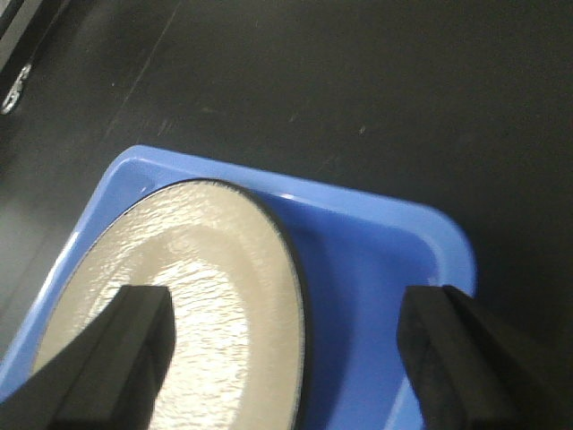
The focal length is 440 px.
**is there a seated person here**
no

